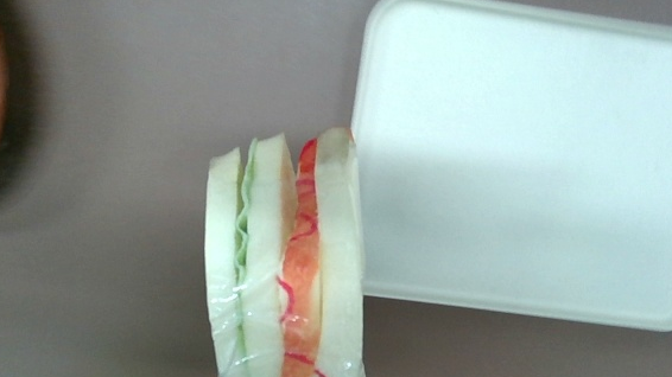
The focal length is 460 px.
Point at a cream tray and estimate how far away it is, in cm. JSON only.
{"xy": [525, 159], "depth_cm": 40.9}
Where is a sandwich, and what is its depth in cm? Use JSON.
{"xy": [289, 295], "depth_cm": 12.7}
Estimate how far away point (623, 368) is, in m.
0.499
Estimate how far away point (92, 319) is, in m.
0.476
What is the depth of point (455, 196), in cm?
42.2
